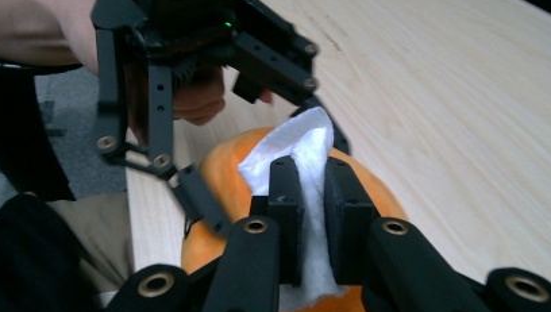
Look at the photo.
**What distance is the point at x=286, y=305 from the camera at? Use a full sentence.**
The distance from the camera to the point at x=286, y=305 is 8.0 cm.

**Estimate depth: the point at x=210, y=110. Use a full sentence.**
The point at x=210, y=110 sits 20.1 cm from the camera.

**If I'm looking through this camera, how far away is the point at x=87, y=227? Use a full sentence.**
Seen from the camera, the point at x=87, y=227 lies at a depth of 30.1 cm.

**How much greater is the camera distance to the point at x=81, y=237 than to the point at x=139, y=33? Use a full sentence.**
From the viewpoint, the point at x=81, y=237 is farther than the point at x=139, y=33 by approximately 15.5 cm.

